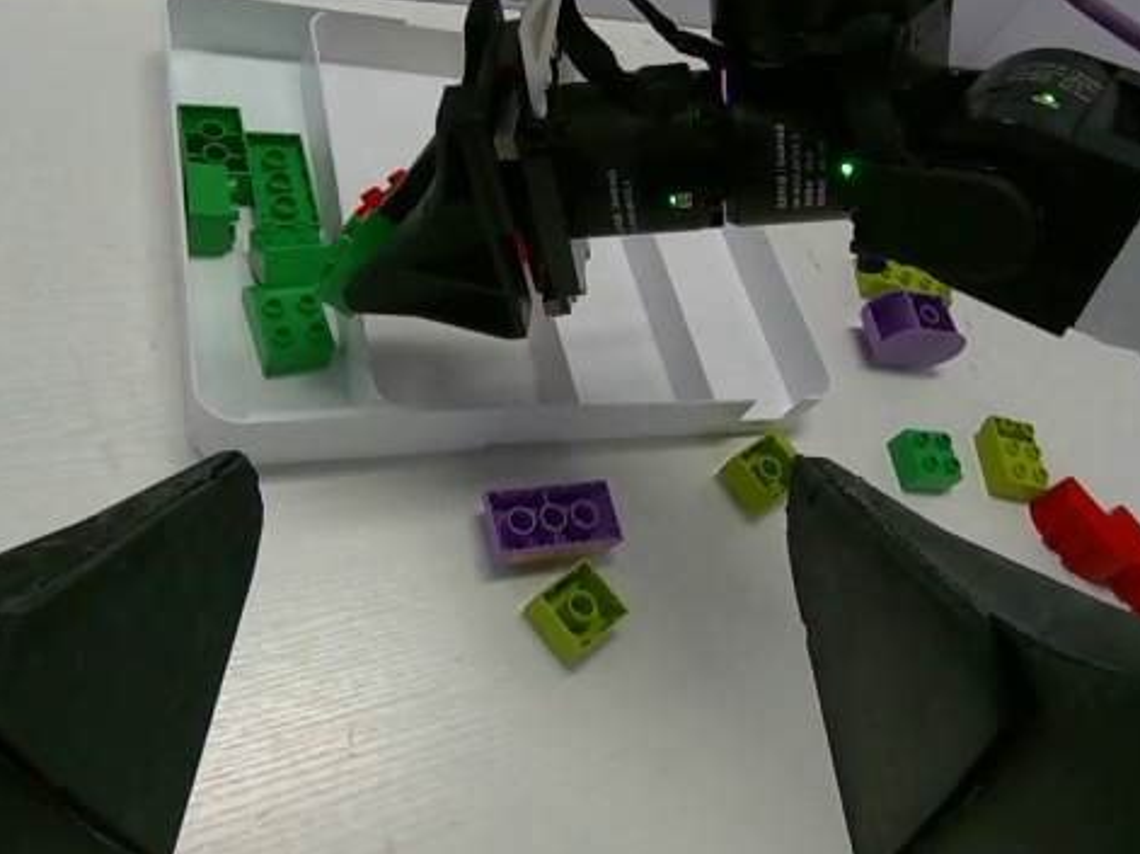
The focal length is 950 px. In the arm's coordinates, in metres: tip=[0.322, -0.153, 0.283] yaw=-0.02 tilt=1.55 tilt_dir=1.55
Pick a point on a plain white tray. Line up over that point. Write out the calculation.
Plain white tray: pixel (686, 337)
Spot straight below the gripper: (268, 831)
Offset right in the picture ≈ 0.174 m
Offset up in the picture ≈ 0.262 m
Picture right, in the arm's axes = (cos(yaw), sin(yaw)) = (cos(-0.02), sin(-0.02)) = (1.000, -0.020)
Picture up, in the arm's axes = (-sin(yaw), cos(yaw)) = (0.020, 1.000)
Move = offset right · picture right + offset up · picture up = 0.174 · (1.000, -0.020) + 0.262 · (0.020, 1.000) = (0.179, 0.259) m
Target = tip + move = (0.322, -0.153) + (0.179, 0.259) = (0.501, 0.106) m
Length of the move = √(0.179² + 0.259²) = 0.315 m
Lined up to begin with (within 0.02 m)? 0.315 ≥ 0.02, so no
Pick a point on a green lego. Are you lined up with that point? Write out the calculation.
Green lego: pixel (579, 608)
Spot straight below the gripper: (268, 831)
Offset right in the picture ≈ 0.118 m
Offset up in the picture ≈ 0.101 m
Picture right, in the arm's axes = (cos(yaw), sin(yaw)) = (cos(-0.02), sin(-0.02)) = (1.000, -0.020)
Picture up, in the arm's axes = (-sin(yaw), cos(yaw)) = (0.020, 1.000)
Move = offset right · picture right + offset up · picture up = 0.118 · (1.000, -0.020) + 0.101 · (0.020, 1.000) = (0.120, 0.099) m
Target = tip + move = (0.322, -0.153) + (0.120, 0.099) = (0.442, -0.054) m
Length of the move = √(0.120² + 0.099²) = 0.156 m
Lined up (within 0.02 m)? 0.156 ≥ 0.02, so no
